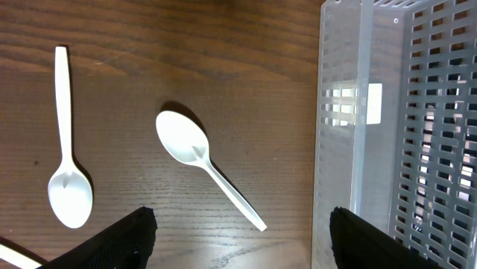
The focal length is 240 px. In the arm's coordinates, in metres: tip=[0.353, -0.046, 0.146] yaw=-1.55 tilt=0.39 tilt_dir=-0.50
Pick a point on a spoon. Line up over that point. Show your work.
Spoon: pixel (182, 137)
Going straight down, the gripper lands at: (208, 150)
Error right in the image ≈ -0.026 m
Error up in the image ≈ 0.014 m
Image right, in the arm's axes = (cos(yaw), sin(yaw)) = (cos(-1.55), sin(-1.55)) = (0.021, -1.000)
Image up, in the arm's axes = (-sin(yaw), cos(yaw)) = (1.000, 0.021)
Move = error right × image right + error up × image up = -0.026 × (0.021, -1.000) + 0.014 × (1.000, 0.021) = (0.013, 0.026) m
New position = tip + move = (0.353, -0.046) + (0.013, 0.026) = (0.366, -0.020) m
Distance to move = √(0.013² + 0.026²) = 0.029 m
Lined up to begin with (within 0.02 m)? 0.029 ≥ 0.02, so no
